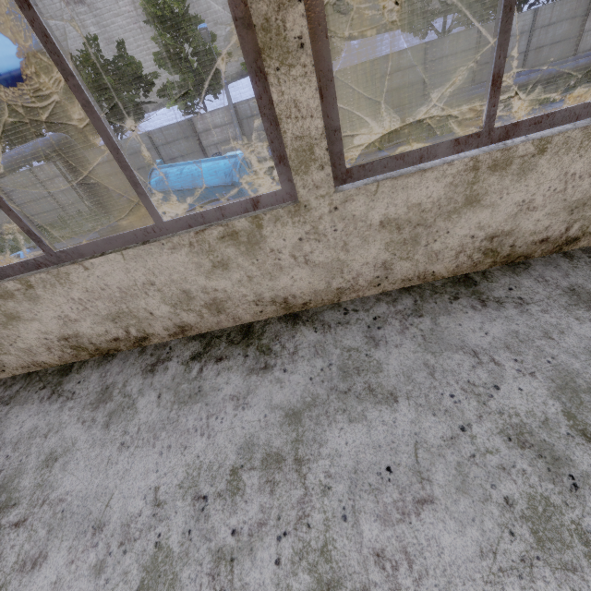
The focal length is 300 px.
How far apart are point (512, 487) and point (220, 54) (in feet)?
89.8

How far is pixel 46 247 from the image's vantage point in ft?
5.65

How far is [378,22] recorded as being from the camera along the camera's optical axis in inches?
2707

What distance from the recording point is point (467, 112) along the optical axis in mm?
17156

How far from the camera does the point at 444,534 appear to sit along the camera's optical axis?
3.63 ft

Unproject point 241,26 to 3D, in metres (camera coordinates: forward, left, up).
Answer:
(1.15, 0.21, 1.05)

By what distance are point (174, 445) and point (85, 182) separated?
1932 cm

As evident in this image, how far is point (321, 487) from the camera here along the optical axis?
4.31 feet

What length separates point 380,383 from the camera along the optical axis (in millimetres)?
1599

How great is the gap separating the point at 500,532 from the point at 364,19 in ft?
320

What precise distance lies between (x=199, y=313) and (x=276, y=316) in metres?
0.56

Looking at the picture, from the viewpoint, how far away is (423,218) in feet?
5.66

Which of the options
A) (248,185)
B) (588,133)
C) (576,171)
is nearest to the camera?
(588,133)

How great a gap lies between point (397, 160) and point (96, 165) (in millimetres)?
24483

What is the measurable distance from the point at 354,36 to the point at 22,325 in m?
99.7

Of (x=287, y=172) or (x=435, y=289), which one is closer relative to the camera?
(x=287, y=172)

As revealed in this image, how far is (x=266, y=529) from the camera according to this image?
4.11 feet

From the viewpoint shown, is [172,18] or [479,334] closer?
[479,334]

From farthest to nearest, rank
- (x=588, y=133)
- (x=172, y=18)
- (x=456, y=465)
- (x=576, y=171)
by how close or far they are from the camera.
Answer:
(x=172, y=18), (x=576, y=171), (x=588, y=133), (x=456, y=465)

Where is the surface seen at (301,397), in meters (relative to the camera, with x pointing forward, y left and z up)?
(1.66, -0.03, -0.57)

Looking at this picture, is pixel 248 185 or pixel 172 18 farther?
pixel 172 18

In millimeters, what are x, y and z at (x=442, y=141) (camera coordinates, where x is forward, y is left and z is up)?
(1489, -742, 775)

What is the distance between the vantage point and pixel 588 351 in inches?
57.2
